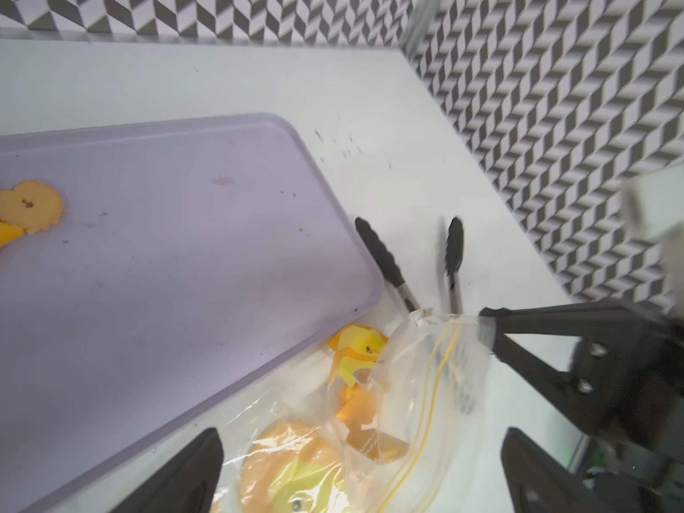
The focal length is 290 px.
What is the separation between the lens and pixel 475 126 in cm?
62.2

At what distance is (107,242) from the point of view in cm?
25.9

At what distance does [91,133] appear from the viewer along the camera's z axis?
0.957 ft

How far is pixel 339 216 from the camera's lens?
0.378 metres

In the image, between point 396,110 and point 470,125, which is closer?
point 396,110

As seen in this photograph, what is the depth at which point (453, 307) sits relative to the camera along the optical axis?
388 millimetres

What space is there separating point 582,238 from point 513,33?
0.365m

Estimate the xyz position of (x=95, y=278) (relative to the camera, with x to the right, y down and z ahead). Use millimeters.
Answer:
(-208, 19, 243)

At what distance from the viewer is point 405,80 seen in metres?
0.601

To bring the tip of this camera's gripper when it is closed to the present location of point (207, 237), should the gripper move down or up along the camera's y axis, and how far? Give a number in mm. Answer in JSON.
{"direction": "up", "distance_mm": 72}

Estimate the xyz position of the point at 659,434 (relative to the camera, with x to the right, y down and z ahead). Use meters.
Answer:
(0.138, 0.072, 0.118)

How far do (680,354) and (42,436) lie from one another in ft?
1.224

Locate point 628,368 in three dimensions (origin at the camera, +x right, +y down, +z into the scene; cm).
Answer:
(14.0, 5.1, 13.6)

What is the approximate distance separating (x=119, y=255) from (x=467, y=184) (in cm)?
53.3

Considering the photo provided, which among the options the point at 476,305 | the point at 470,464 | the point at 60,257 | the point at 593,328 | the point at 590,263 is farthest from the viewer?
the point at 590,263

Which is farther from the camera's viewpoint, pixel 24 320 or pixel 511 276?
pixel 511 276

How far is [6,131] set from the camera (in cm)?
26.7

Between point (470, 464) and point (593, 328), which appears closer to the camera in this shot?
point (593, 328)

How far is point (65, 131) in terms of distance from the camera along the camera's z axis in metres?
0.281

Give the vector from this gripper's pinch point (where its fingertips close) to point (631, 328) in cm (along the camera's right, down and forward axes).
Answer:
(13.9, -2.3, 4.3)

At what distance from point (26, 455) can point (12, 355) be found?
65mm

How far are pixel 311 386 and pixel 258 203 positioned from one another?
199 millimetres

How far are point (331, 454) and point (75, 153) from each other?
1.184 feet

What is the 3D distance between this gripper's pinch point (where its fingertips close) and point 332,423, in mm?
199

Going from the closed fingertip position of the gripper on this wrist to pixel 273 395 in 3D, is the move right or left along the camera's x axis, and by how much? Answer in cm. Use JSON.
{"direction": "left", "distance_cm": 6.4}

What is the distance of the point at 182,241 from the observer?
0.285m

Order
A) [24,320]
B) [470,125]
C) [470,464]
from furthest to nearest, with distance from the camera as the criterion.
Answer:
[470,125] → [470,464] → [24,320]
